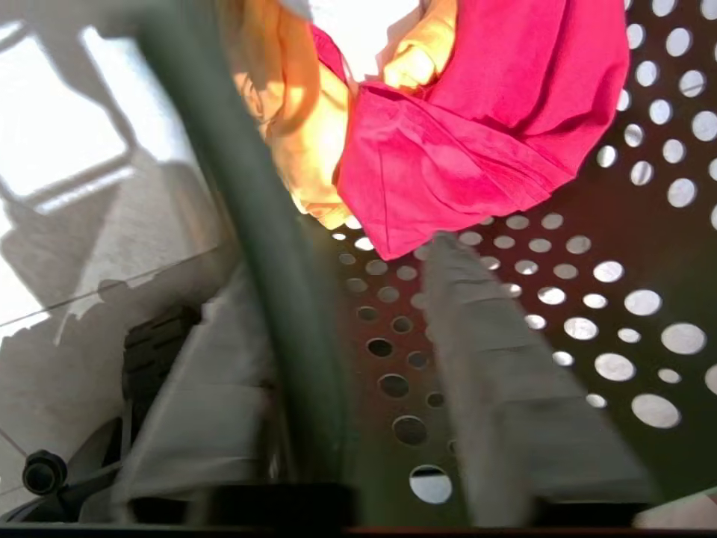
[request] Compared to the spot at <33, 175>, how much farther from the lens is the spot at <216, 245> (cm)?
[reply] The spot at <216, 245> sits 9.7cm further back.
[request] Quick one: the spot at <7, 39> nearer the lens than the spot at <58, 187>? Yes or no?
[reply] yes
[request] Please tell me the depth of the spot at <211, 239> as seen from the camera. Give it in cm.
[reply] About 46.7cm.
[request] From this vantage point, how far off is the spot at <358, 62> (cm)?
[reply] 39.8cm.
